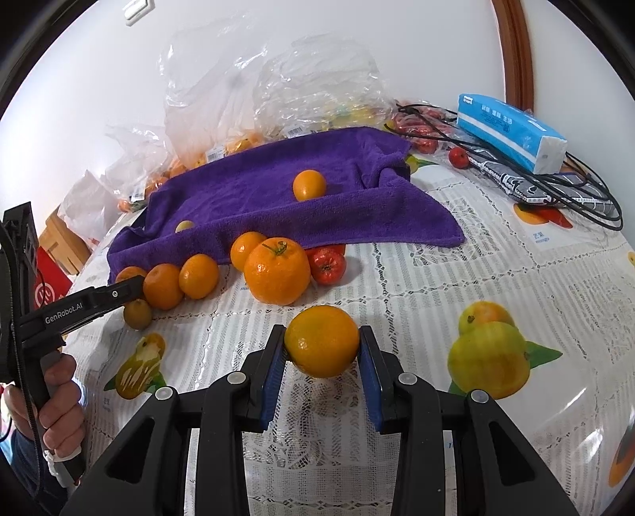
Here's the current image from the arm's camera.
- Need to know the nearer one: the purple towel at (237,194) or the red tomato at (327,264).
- The nearer one is the red tomato.
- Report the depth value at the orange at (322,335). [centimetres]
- Depth: 9.9 cm.
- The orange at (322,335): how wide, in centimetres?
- Probably around 3.2 cm.
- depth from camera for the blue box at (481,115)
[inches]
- Roughly 9.0 in from the viewpoint.
